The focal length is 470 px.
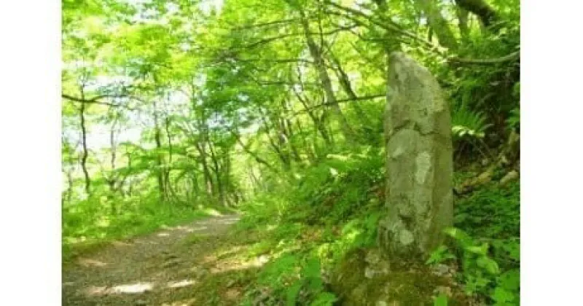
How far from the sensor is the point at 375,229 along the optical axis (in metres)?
3.76

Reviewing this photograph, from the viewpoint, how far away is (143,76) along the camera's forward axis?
11867mm

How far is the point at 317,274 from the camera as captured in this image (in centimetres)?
369

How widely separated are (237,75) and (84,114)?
738 centimetres

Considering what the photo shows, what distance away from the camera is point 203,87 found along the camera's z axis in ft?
48.0

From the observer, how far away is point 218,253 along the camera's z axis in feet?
22.4

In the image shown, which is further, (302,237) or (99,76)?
(99,76)

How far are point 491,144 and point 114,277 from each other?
5208 mm

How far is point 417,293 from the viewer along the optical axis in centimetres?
304

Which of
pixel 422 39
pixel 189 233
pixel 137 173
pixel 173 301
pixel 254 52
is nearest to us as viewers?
pixel 422 39

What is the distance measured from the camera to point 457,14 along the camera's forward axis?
6.36m

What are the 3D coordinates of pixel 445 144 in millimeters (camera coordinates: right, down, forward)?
(1101, -60, 3332)

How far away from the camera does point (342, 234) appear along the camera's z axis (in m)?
4.48

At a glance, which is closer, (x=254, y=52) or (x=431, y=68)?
(x=431, y=68)

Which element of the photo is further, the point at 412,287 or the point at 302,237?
the point at 302,237

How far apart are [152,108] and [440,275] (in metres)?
15.5

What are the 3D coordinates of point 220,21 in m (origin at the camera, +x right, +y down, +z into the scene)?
(-1.16, -2.15, 7.61)

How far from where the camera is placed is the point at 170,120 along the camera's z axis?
1844 cm

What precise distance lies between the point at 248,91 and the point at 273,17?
465cm

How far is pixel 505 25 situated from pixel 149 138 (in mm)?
15467

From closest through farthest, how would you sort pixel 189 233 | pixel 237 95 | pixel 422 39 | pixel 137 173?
pixel 422 39 < pixel 189 233 < pixel 237 95 < pixel 137 173

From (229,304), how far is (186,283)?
1276 millimetres

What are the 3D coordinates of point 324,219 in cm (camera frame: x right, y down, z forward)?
(41, 82, 576)
